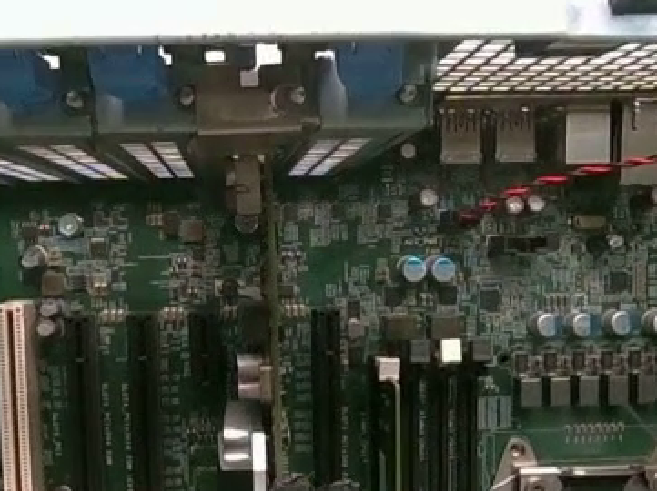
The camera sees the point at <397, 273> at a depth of 247 millimeters.
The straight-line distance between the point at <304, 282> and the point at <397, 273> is 32 millimeters.
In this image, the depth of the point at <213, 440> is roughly 239 millimeters.
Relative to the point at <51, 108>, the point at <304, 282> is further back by 116 millimeters.
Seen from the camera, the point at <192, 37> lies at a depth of 92 millimeters.
